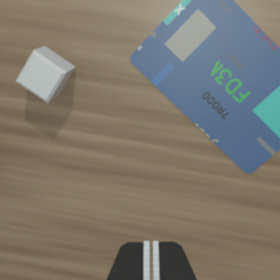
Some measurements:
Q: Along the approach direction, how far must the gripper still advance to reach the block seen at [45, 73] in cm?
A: 10cm
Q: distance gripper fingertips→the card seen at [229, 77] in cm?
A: 11cm
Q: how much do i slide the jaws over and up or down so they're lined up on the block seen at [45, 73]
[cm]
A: left by 5cm, up by 1cm
